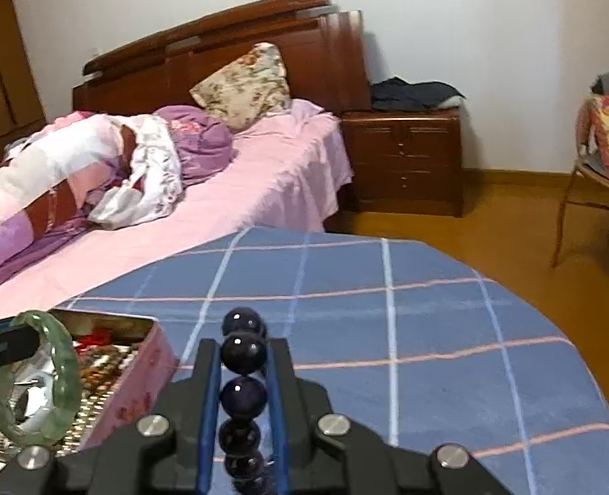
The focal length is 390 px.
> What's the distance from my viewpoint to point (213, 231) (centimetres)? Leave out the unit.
91.8
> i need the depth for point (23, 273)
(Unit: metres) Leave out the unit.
0.842
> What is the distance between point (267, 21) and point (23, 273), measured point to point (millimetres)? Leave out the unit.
1624
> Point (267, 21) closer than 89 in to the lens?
yes
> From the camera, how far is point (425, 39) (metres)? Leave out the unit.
1.680
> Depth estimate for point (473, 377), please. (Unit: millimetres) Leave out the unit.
263
